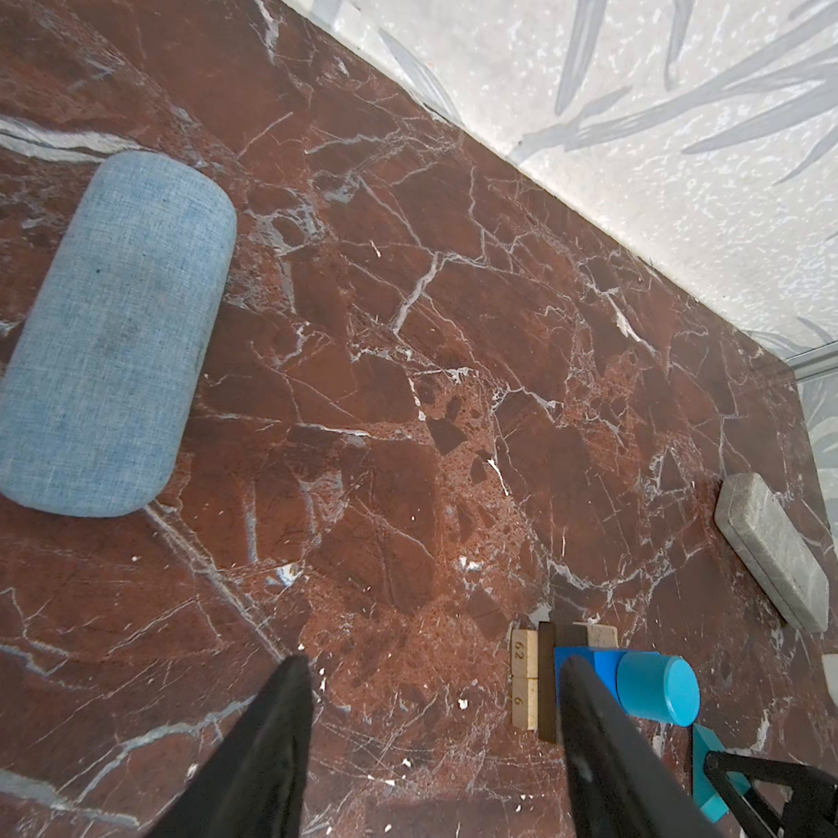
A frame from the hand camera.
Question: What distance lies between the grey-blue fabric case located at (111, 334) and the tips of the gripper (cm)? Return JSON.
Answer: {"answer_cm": 17.7}

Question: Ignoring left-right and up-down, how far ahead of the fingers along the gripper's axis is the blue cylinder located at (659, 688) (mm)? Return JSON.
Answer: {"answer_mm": 92}

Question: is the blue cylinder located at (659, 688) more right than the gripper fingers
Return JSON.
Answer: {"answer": true}

